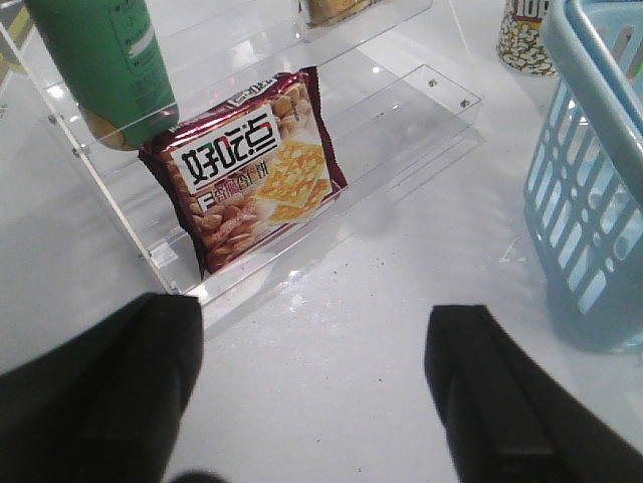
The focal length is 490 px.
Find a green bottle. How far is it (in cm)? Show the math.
Position in the image: (101, 44)
Edge pixels: (65, 82), (155, 37)
Apparent size = √((155 - 65)² + (82 - 37)²) = 101 px
Actual size ≈ 6.5 cm
Distance from the camera = focal length · actual size / apparent size = 490 · 6.5 / 101 = 31.5 cm
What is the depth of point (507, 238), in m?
0.43
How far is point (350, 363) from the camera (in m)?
0.37
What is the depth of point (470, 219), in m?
0.44
